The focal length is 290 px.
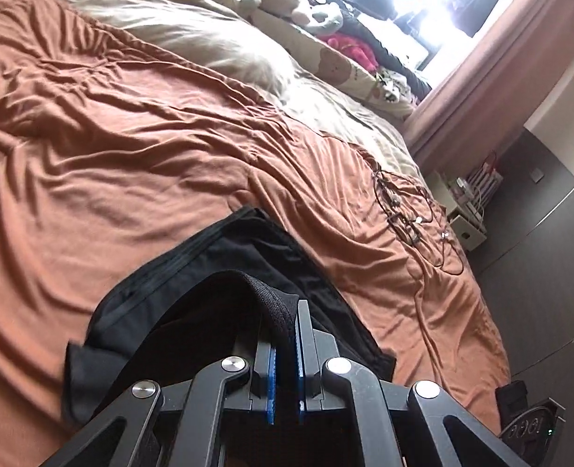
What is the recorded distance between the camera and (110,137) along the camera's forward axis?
0.349 m

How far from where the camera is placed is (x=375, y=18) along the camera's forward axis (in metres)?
1.376

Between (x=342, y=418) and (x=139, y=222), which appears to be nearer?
(x=342, y=418)

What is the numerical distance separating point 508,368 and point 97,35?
1431 millimetres

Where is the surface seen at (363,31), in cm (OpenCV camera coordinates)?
(44.3, -115.1, 130.8)

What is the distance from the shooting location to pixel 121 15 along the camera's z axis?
51.7cm

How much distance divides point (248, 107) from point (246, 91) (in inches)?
2.17

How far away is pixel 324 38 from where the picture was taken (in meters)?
1.271

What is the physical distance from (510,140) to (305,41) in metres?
1.496

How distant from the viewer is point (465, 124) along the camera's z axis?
1381 mm

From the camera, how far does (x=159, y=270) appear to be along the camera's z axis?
0.307 meters

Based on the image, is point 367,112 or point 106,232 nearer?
point 106,232

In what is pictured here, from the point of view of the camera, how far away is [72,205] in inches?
11.13

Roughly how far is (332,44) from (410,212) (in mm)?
1085

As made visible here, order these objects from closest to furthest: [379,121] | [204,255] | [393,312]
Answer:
[204,255], [393,312], [379,121]

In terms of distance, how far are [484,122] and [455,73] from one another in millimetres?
365

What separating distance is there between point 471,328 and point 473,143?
1.371 meters

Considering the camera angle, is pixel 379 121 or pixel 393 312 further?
pixel 379 121

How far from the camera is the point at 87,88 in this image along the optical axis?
39.3 centimetres

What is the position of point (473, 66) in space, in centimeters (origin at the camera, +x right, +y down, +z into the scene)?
(103.0, -91.2, 114.2)

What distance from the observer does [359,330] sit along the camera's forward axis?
38.8 cm

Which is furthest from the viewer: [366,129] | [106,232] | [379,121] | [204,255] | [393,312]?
[379,121]

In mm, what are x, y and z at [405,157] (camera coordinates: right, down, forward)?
(467, -296, 1038)
